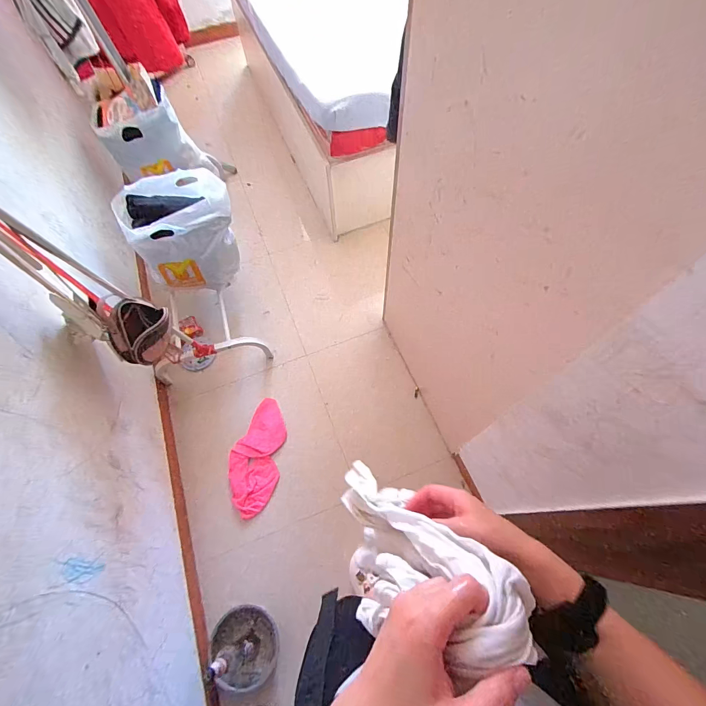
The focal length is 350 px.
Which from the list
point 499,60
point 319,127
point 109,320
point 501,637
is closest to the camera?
point 501,637

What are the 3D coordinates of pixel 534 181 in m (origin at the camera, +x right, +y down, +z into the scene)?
(0.257, -0.242, 0.500)

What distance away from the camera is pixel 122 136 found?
1443mm

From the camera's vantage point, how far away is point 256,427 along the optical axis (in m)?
1.34

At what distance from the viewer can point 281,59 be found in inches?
57.95

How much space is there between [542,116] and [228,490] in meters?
1.30

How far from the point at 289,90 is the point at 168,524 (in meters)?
1.76

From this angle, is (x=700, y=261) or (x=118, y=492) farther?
(x=118, y=492)

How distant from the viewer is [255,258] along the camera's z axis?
5.649 feet

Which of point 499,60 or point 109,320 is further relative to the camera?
point 109,320

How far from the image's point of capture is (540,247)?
528 millimetres

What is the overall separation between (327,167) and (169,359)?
0.98 meters

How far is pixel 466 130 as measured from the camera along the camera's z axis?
0.59 meters

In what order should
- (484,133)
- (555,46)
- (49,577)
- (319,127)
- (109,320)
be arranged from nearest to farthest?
(555,46)
(484,133)
(49,577)
(109,320)
(319,127)

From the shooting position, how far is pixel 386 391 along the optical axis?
143.2 centimetres

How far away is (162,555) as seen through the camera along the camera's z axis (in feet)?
3.25

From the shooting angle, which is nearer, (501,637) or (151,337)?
(501,637)

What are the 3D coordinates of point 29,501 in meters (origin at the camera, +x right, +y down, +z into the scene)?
(-0.607, 0.278, 0.664)

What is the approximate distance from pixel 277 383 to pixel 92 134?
144.7 centimetres

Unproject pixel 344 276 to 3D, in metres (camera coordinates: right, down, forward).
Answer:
(-0.041, -0.371, 1.717)

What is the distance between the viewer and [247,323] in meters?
1.55

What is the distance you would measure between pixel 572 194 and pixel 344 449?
111.7cm

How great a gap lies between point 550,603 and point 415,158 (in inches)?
32.40
